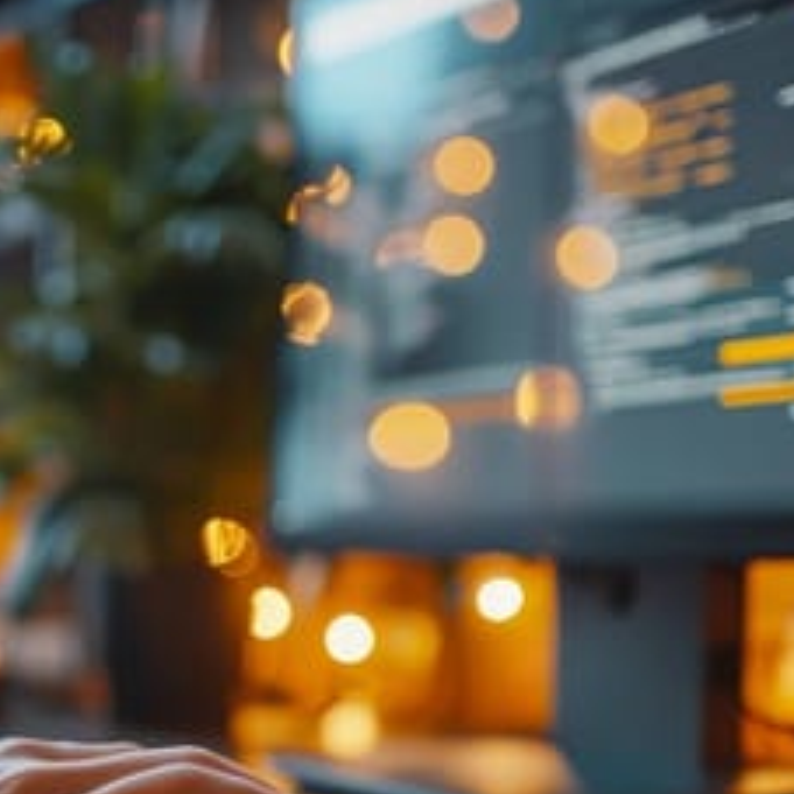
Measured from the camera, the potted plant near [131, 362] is 1.7 m away.
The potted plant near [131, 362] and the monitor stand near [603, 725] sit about 0.5 m from each other.
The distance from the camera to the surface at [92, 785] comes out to 0.9 m.
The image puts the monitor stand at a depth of 1.4 m.
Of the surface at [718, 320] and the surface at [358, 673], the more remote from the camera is the surface at [358, 673].
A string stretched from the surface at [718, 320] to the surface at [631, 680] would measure 0.2 m.
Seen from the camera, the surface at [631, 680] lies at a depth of 1.4 m.
